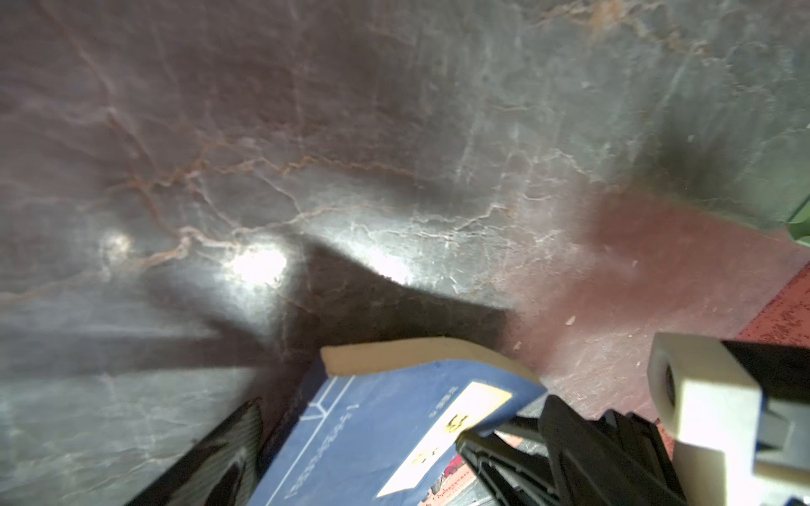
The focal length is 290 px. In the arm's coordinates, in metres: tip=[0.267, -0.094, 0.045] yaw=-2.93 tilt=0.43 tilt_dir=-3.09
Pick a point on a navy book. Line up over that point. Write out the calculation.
Navy book: at (338, 422)
Going straight down, the gripper lands at: (363, 334)
Offset right in the image ≈ -0.019 m
Offset up in the image ≈ 0.004 m
Image right, in the arm's axes = (cos(yaw), sin(yaw)) = (cos(-2.93), sin(-2.93)) = (-0.978, -0.210)
Image up, in the arm's axes = (-sin(yaw), cos(yaw)) = (0.210, -0.978)
Move = offset right × image right + offset up × image up = -0.019 × (-0.978, -0.210) + 0.004 × (0.210, -0.978) = (0.019, 0.000) m
New position = tip + move = (0.267, -0.094) + (0.019, 0.000) = (0.286, -0.094) m
Distance to move = √(0.019² + 0.000²) = 0.019 m
Lined up before the move (within 0.02 m)? 0.019 < 0.02, so yes
